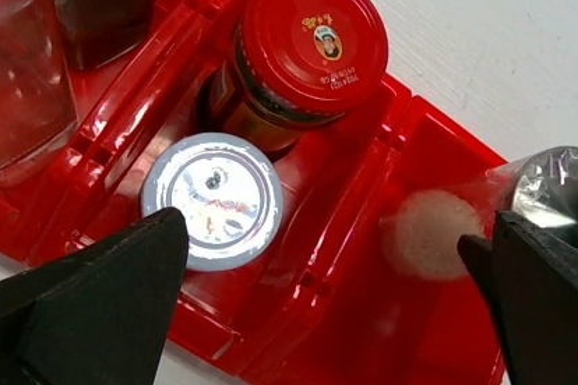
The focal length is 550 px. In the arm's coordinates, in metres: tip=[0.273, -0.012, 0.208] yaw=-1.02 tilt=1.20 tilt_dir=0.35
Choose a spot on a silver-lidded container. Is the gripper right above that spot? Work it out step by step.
Silver-lidded container: pixel (214, 176)
Spot straight below the gripper: (239, 254)
Gap right in the picture ≈ -0.014 m
Gap up in the picture ≈ 0.032 m
Picture right, in the arm's axes = (cos(yaw), sin(yaw)) = (cos(-1.02), sin(-1.02)) = (0.523, -0.852)
Picture up, in the arm's axes = (-sin(yaw), cos(yaw)) = (0.852, 0.523)
Move = gap right * picture right + gap up * picture up = -0.014 * (0.523, -0.852) + 0.032 * (0.852, 0.523) = (0.020, 0.029) m
New position = tip + move = (0.273, -0.012) + (0.020, 0.029) = (0.293, 0.017) m
Length of the move = sqrt(0.020^2 + 0.029^2) = 0.035 m
Lined up (within 0.02 m)? 0.035 >= 0.02, so no
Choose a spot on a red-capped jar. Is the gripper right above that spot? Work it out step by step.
Red-capped jar: pixel (309, 50)
Spot straight below the gripper: (239, 254)
Gap right in the picture ≈ 0.012 m
Gap up in the picture ≈ 0.079 m
Picture right, in the arm's axes = (cos(yaw), sin(yaw)) = (cos(-1.02), sin(-1.02)) = (0.523, -0.852)
Picture up, in the arm's axes = (-sin(yaw), cos(yaw)) = (0.852, 0.523)
Move = gap right * picture right + gap up * picture up = 0.012 * (0.523, -0.852) + 0.079 * (0.852, 0.523) = (0.074, 0.031) m
New position = tip + move = (0.273, -0.012) + (0.074, 0.031) = (0.347, 0.019) m
Length of the move = sqrt(0.074^2 + 0.031^2) = 0.080 m
Lined up (within 0.02 m)? 0.080 >= 0.02, so no
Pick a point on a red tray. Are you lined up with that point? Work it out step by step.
Red tray: pixel (384, 353)
Spot straight below the gripper: (239, 254)
Gap right in the picture ≈ 0.121 m
Gap up in the picture ≈ -0.051 m
Picture right, in the arm's axes = (cos(yaw), sin(yaw)) = (cos(-1.02), sin(-1.02)) = (0.523, -0.852)
Picture up, in the arm's axes = (-sin(yaw), cos(yaw)) = (0.852, 0.523)
Move = gap right * picture right + gap up * picture up = 0.121 * (0.523, -0.852) + (-0.051) * (0.852, 0.523) = (0.020, -0.130) m
New position = tip + move = (0.273, -0.012) + (0.020, -0.130) = (0.293, -0.142) m
Length of the move = sqrt(0.020^2 + (-0.130)^2) = 0.132 m
Lined up (within 0.02 m)? 0.132 >= 0.02, so no
